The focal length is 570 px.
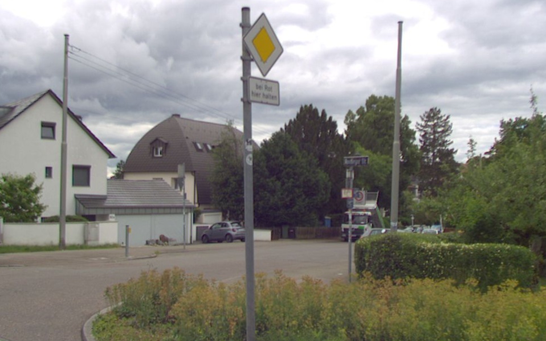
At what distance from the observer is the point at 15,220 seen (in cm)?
2632

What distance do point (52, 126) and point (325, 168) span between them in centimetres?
2782

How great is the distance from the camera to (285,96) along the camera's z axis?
5290mm

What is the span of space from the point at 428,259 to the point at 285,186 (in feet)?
111

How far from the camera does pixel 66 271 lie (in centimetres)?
1588

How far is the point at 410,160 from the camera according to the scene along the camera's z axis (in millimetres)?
79842

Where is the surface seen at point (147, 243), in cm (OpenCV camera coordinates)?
(-675, 383, 3006)

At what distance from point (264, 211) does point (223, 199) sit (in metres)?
4.04

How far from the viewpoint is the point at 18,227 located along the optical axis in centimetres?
2444

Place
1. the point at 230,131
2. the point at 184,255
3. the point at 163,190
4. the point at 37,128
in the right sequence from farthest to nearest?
the point at 230,131 > the point at 163,190 > the point at 37,128 > the point at 184,255

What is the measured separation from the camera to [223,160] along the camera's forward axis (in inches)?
1860

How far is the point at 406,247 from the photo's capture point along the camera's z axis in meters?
10.6

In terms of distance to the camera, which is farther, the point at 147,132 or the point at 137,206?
the point at 147,132

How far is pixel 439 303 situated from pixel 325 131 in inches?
1744

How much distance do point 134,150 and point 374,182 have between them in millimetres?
24535

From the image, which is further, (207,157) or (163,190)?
(207,157)

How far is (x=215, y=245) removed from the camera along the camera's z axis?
34003 mm

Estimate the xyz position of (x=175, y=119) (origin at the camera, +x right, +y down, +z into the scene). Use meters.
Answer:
(-9.30, -4.74, 53.92)

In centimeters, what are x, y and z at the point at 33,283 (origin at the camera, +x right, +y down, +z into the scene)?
(-554, 253, 1270)

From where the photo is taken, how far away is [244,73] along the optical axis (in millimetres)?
5029

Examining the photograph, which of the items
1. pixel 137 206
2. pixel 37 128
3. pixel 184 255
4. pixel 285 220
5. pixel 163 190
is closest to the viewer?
pixel 184 255

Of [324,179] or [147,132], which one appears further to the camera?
[147,132]

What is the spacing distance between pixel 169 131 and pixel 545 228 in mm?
43744
